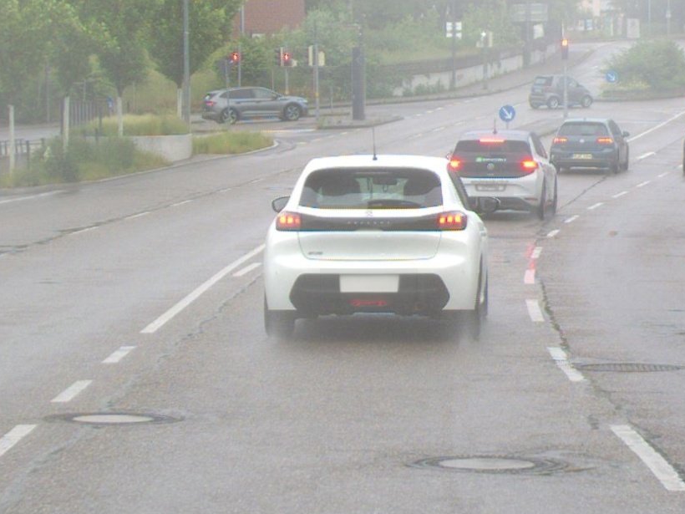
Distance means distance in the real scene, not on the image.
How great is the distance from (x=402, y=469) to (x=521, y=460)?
26.1 inches

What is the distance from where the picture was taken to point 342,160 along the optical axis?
2261 cm

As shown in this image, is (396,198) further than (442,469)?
Yes

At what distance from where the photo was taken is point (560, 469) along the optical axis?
44.1 ft

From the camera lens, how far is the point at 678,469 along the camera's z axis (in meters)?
13.7

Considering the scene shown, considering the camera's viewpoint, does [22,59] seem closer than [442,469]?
No

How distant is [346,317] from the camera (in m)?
22.2

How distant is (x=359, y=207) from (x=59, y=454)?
7.66 m

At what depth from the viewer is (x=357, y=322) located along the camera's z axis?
21.5m

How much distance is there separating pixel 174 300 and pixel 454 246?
6317mm

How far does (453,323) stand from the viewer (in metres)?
21.8

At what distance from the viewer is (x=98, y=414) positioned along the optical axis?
53.8 ft

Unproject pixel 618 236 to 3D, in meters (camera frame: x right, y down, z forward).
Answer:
(3.11, -0.23, 32.25)

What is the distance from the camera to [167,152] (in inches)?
3003

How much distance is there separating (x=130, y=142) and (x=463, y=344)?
5013 cm

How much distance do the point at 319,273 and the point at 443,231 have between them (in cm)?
98

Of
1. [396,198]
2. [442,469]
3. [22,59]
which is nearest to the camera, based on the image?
[442,469]

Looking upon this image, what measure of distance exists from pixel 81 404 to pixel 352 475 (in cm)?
382

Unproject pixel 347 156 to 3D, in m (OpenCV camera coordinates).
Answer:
(0.03, -0.79, 22.64)

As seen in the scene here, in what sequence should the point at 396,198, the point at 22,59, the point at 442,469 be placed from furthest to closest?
the point at 22,59 → the point at 396,198 → the point at 442,469

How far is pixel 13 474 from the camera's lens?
1339 centimetres

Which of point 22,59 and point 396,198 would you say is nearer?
point 396,198

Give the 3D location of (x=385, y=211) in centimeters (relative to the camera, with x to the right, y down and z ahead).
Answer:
(33, -34, 2151)
